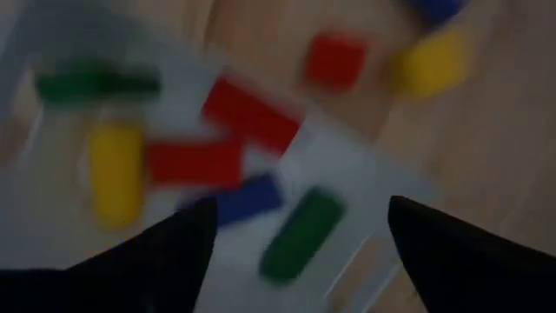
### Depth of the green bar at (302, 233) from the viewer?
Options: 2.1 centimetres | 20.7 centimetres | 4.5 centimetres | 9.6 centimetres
20.7 centimetres

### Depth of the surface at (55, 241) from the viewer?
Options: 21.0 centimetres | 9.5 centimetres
21.0 centimetres

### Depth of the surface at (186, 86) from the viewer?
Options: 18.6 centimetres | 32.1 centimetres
18.6 centimetres

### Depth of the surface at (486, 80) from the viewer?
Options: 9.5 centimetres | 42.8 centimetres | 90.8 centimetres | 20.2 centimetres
20.2 centimetres

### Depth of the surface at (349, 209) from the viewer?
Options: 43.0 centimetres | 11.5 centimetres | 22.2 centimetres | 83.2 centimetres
22.2 centimetres

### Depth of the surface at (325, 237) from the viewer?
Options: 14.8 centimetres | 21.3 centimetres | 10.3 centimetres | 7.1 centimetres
21.3 centimetres

